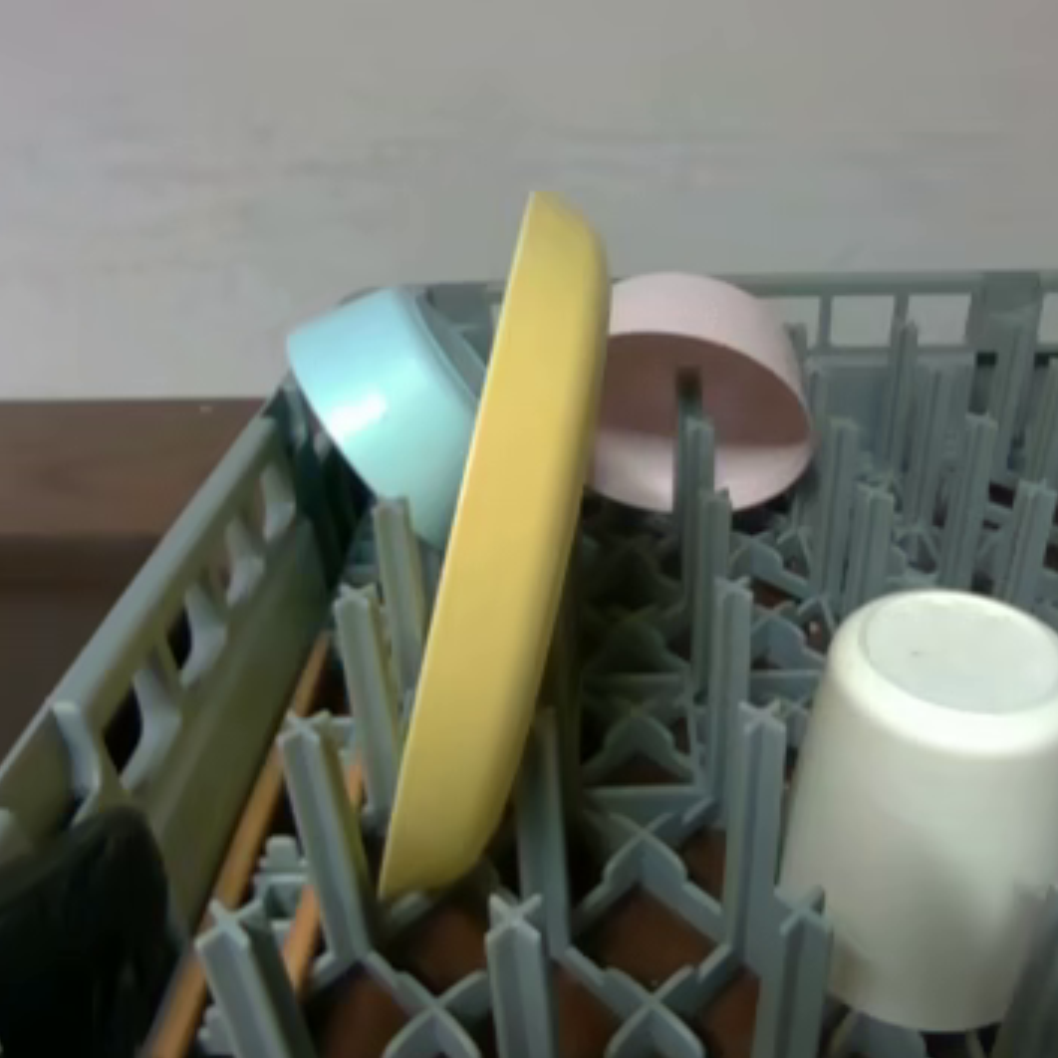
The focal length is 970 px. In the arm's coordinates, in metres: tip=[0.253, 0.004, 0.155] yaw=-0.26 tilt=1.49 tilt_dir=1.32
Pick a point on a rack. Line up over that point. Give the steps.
Rack: at (156, 751)
Going straight down, the gripper lands: below the image
Offset right in the image ≈ -0.128 m
Offset up in the image ≈ 0.128 m
Image right, in the arm's axes = (cos(yaw), sin(yaw)) = (cos(-0.26), sin(-0.26)) = (0.966, -0.257)
Image up, in the arm's axes = (-sin(yaw), cos(yaw)) = (0.257, 0.966)
Move = offset right × image right + offset up × image up = -0.128 × (0.966, -0.257) + 0.128 × (0.257, 0.966) = (-0.091, 0.157) m
Target = tip + move = (0.253, 0.004) + (-0.091, 0.157) = (0.162, 0.161) m
Distance to move = √((-0.091)² + 0.157²) = 0.181 m
Lined up before moving (within 0.02 m)? 0.181 ≥ 0.02, so no
